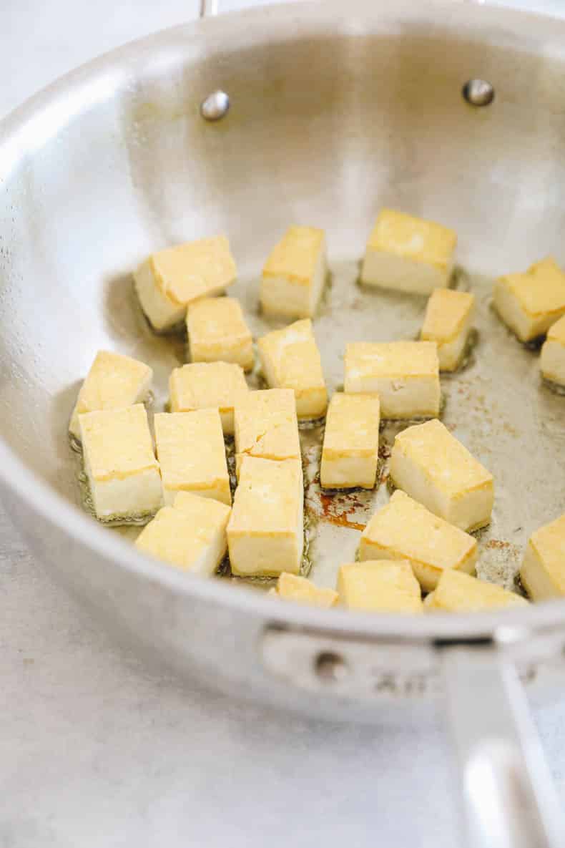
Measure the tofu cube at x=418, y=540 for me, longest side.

1.1 inches.

